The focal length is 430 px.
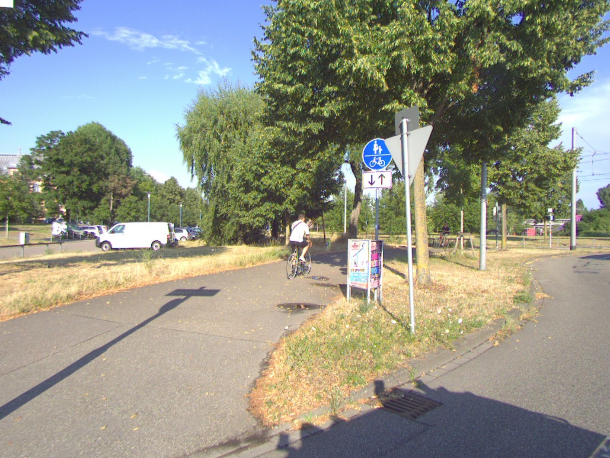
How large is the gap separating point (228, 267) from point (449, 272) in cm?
700

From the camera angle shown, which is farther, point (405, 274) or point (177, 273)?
point (405, 274)

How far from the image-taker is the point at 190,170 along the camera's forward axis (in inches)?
1098

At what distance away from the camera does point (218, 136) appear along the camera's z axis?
27065 millimetres

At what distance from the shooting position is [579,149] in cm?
2630

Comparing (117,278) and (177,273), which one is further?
(177,273)

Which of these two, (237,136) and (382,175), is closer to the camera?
(382,175)

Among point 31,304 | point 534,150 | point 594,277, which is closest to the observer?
point 31,304

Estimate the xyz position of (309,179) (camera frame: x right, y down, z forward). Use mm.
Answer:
(213, -2540, 22642)

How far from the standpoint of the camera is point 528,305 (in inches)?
325

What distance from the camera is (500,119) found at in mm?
12187

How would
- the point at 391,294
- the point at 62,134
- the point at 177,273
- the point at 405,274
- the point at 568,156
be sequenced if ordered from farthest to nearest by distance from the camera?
1. the point at 62,134
2. the point at 568,156
3. the point at 405,274
4. the point at 177,273
5. the point at 391,294

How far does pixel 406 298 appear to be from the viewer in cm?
881

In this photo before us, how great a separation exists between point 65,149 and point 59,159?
6489mm

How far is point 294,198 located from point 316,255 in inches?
153

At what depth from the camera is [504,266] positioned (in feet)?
51.7

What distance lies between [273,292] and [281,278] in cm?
243

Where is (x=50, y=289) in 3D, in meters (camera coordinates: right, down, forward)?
(-4.98, 1.13, 8.08)

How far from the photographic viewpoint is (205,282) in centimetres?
1046

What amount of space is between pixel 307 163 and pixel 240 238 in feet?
24.1

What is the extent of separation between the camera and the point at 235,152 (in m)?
23.9

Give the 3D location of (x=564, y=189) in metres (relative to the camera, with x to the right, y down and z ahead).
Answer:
(26.89, -3.98, 46.57)

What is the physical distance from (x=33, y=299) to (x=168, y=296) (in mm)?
2349
